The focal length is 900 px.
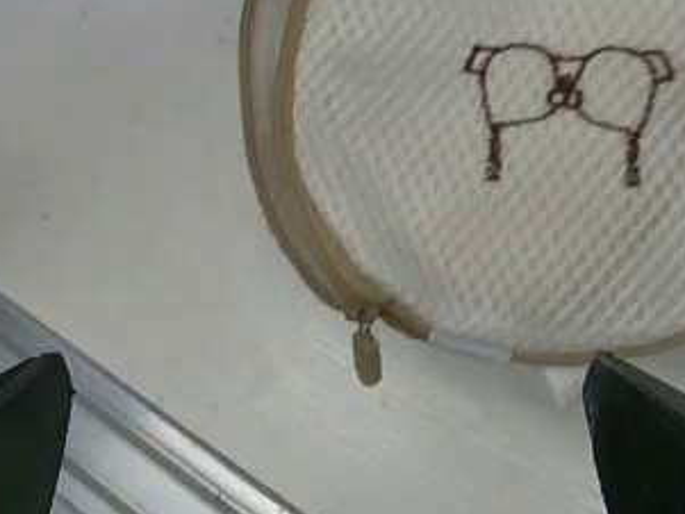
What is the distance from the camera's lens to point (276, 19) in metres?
0.252

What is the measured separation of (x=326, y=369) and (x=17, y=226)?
189mm

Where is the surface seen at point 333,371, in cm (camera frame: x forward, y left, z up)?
(37.5, 0.4, -4.8)

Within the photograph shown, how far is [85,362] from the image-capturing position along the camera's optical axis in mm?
424

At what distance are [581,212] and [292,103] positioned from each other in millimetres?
86

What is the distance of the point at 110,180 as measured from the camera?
434 millimetres

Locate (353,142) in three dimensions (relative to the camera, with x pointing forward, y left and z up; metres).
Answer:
(0.253, -0.003, 0.032)

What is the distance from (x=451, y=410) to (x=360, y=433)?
0.040 meters

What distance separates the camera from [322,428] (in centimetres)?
37.5

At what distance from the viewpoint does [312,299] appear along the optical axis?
383 mm

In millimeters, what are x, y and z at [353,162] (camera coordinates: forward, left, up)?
(253, -3, 27)

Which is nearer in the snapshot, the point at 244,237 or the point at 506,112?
the point at 506,112

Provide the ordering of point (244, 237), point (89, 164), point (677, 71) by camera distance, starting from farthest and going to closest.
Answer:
point (89, 164), point (244, 237), point (677, 71)

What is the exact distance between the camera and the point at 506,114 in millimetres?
249

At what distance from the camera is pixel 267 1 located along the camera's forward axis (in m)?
0.252

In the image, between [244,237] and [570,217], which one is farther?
[244,237]

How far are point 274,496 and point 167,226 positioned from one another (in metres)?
0.133

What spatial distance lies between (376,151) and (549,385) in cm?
13.2

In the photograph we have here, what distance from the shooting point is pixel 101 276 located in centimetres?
42.9

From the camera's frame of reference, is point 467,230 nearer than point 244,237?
Yes

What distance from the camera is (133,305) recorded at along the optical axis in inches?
16.56

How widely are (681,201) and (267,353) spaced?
0.199 meters

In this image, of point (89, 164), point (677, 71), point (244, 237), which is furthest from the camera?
point (89, 164)
